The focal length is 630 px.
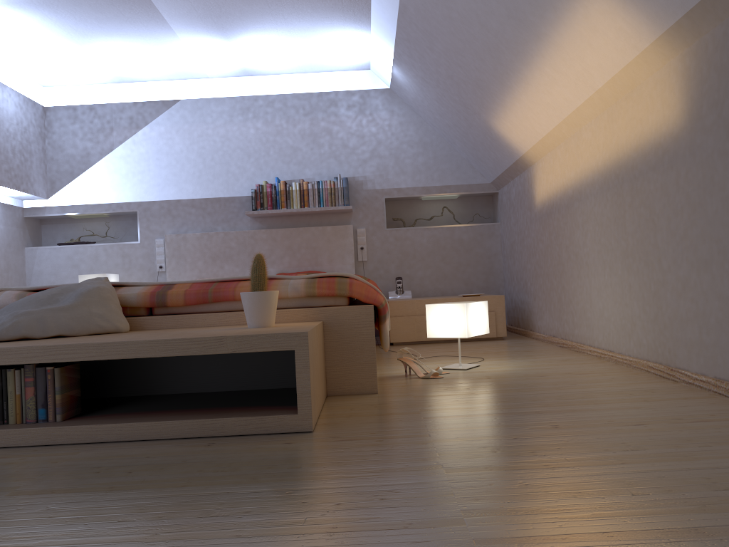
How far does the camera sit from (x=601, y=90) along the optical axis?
2965mm

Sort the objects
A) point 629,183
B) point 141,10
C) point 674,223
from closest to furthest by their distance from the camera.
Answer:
point 674,223
point 629,183
point 141,10

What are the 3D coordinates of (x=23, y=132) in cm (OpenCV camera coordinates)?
(-285, -118, 527)

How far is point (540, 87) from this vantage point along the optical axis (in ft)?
11.2

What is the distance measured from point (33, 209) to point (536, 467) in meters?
5.46

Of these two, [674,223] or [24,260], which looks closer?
[674,223]

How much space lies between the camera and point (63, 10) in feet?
13.8

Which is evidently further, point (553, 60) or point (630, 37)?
point (553, 60)

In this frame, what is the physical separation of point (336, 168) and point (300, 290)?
313cm

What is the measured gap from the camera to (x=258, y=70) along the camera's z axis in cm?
552

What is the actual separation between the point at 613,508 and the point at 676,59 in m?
1.88

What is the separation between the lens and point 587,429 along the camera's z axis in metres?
1.76

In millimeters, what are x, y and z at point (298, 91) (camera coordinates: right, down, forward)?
(-589, -1626, 5643)

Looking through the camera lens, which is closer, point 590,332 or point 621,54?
point 621,54

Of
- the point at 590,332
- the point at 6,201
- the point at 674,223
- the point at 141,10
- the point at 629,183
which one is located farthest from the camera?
the point at 6,201

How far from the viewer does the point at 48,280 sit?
18.4 ft

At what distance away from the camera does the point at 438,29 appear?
382 cm

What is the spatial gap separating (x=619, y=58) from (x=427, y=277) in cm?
313

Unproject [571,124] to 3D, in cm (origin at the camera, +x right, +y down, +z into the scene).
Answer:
(114, -82, 349)

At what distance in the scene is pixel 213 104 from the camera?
5.64 m

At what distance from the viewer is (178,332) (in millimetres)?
2282

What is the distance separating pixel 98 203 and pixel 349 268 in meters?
2.32

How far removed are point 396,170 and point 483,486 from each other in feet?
14.8
